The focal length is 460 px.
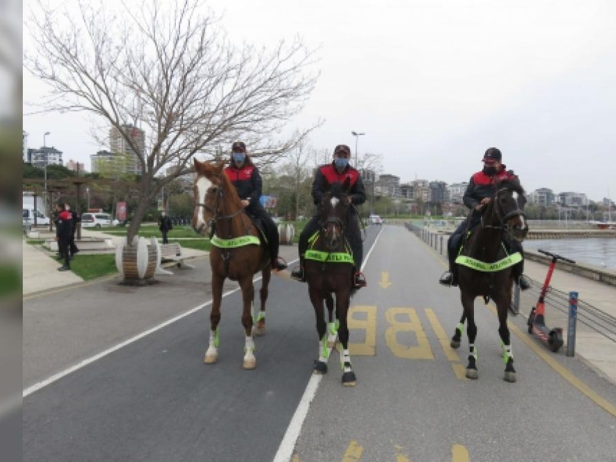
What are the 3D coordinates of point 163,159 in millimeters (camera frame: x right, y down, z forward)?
(-4288, -2135, 14082)

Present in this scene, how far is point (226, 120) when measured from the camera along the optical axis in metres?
13.7

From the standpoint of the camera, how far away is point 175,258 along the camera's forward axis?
56.0ft

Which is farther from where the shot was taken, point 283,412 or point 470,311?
point 470,311

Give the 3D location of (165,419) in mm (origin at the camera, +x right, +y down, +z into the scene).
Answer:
(-1408, 1869, 4668)

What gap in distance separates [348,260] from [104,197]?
6856 centimetres

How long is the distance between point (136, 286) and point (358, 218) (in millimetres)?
8225

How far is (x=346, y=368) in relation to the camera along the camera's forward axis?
5694 millimetres

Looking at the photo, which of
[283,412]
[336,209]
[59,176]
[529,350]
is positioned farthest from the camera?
[59,176]

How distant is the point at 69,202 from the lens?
61146 millimetres

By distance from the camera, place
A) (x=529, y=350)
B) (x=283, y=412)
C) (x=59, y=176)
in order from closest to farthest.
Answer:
(x=283, y=412), (x=529, y=350), (x=59, y=176)

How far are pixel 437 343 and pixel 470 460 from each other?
3550mm

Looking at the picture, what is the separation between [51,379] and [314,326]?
421 cm

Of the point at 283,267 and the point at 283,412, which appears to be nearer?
the point at 283,412

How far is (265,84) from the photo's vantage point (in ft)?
45.7

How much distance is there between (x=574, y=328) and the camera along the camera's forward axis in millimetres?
6608

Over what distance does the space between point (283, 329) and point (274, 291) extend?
4205mm

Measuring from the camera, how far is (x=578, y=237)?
2434 inches

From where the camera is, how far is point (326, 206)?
5.85m

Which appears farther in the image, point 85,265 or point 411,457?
point 85,265

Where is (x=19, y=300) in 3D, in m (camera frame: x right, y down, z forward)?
(-0.56, 0.14, 0.94)

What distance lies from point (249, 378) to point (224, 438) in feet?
4.98

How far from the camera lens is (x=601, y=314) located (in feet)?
31.1
